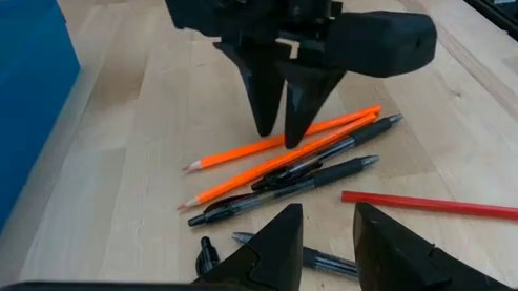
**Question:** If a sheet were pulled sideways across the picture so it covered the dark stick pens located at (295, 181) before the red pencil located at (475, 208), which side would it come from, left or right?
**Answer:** left

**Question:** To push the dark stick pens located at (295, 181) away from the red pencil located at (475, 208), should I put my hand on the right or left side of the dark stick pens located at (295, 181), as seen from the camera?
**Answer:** right

